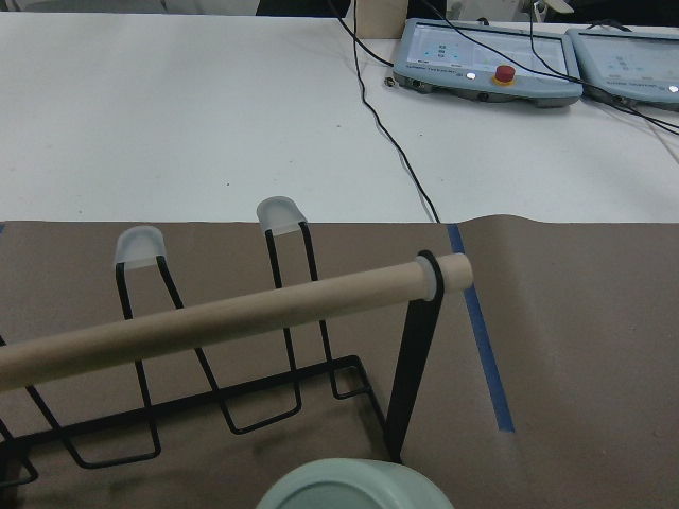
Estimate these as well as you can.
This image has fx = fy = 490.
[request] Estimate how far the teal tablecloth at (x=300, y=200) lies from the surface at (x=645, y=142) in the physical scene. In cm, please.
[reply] I don't see a teal tablecloth.
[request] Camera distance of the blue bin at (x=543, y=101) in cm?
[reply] This photo doesn't show any blue bin.
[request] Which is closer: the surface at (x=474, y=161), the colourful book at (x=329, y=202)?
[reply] I don't see the colourful book anywhere in the frame.
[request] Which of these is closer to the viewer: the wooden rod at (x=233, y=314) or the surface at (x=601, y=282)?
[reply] Between the wooden rod at (x=233, y=314) and the surface at (x=601, y=282), the one that comes first in depth is the wooden rod at (x=233, y=314).
